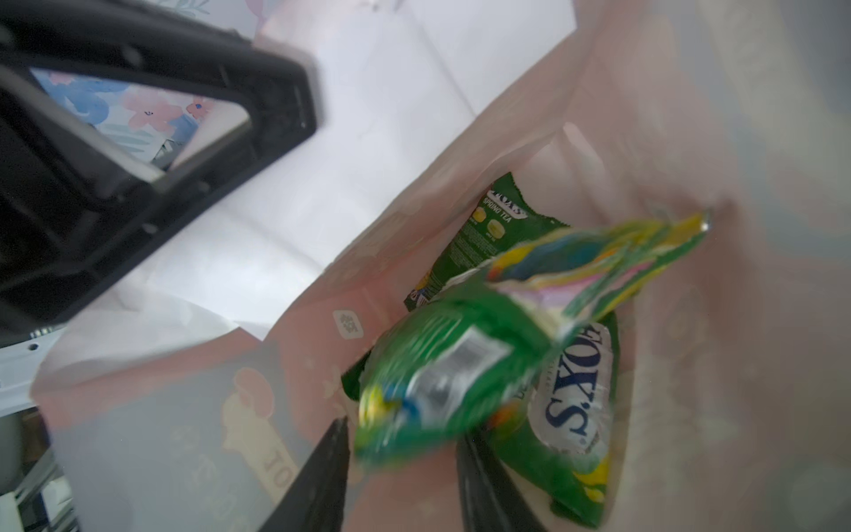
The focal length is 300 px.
Operator: need to line up on the green snack packet at x=503, y=222, how much each way
Roughly is fine.
Robot: right: 3 inches and up: 1 inch
Operator: How far is the green snack packet at x=503, y=222 in front of your fingers, counting only the direction they point? Roughly is fine.
Robot: 5 inches
